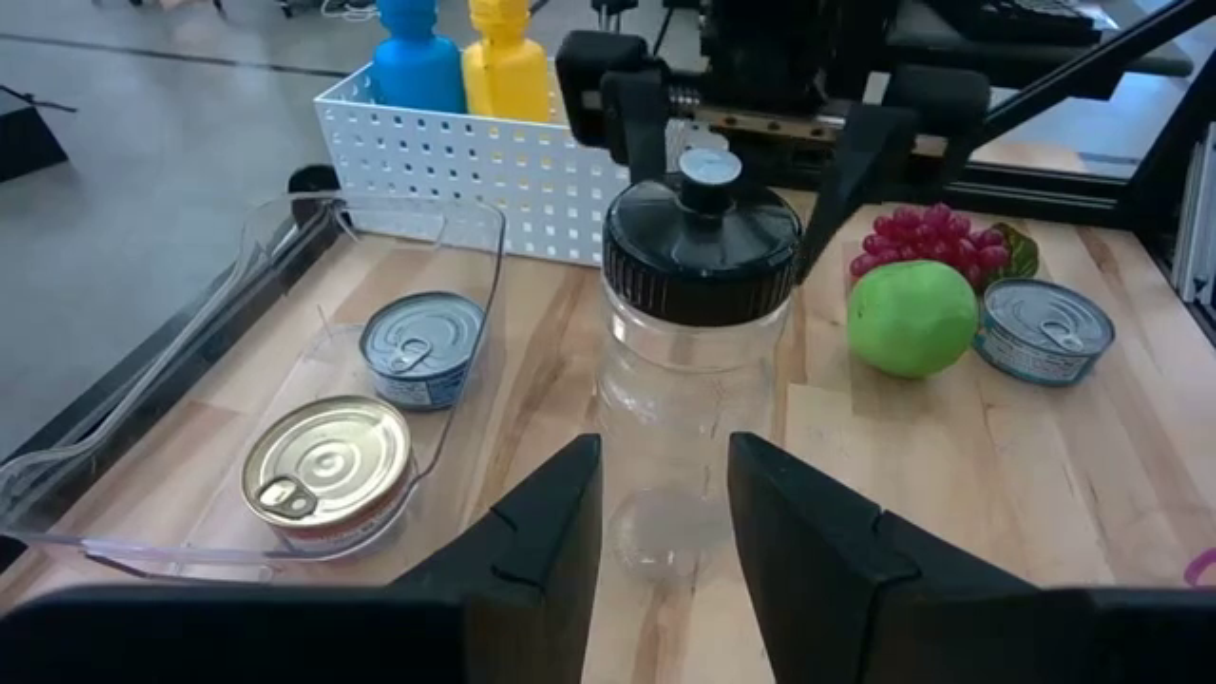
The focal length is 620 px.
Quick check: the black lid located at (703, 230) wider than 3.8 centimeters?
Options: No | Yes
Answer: Yes
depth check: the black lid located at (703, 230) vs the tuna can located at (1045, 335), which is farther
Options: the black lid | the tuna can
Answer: the tuna can
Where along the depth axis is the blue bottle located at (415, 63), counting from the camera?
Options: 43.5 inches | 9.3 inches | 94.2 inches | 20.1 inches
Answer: 20.1 inches
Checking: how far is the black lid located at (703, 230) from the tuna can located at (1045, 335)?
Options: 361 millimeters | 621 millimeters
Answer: 361 millimeters
